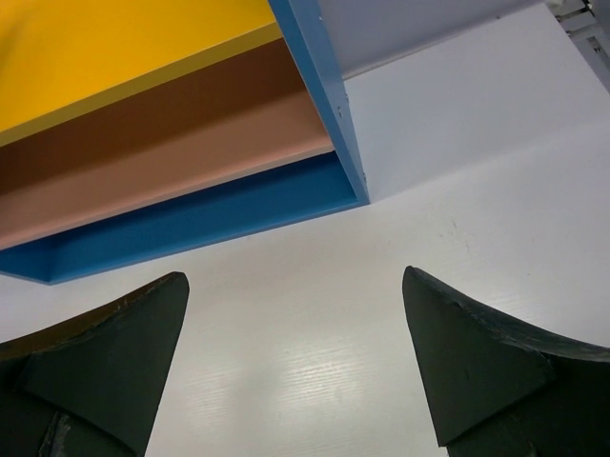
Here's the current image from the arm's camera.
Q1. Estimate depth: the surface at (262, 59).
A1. 39 cm

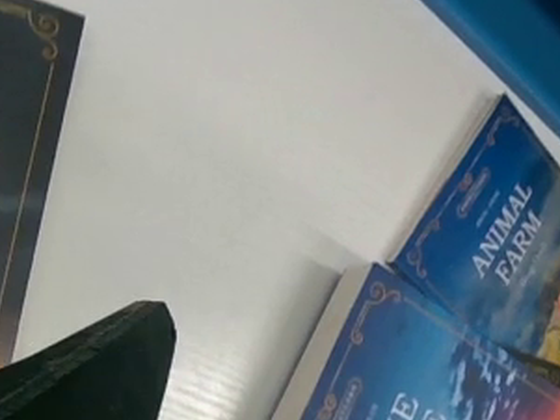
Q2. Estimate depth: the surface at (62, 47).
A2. 31 cm

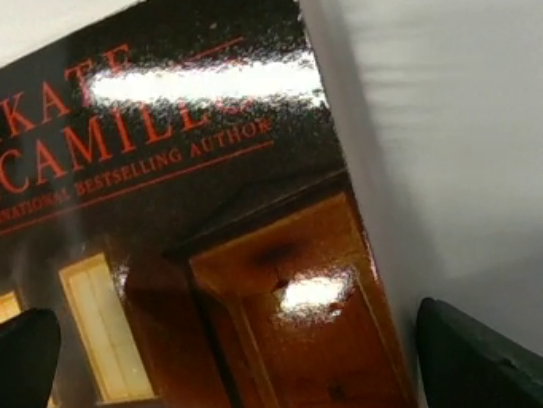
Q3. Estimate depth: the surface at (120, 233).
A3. 15 cm

